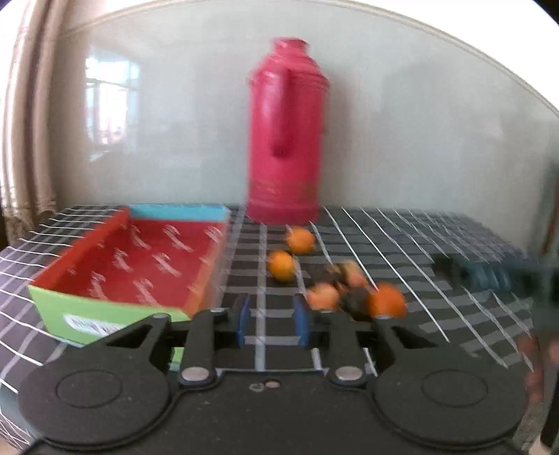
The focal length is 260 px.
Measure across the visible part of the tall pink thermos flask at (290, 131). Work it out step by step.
True span ~ 12.7 cm
Opposite edges: (250, 130), (321, 132)
Span in pixels = sqrt((321 - 250)**2 + (132 - 130)**2) = 71 px
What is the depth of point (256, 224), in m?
0.479
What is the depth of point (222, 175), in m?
0.584
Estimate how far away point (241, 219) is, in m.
0.497
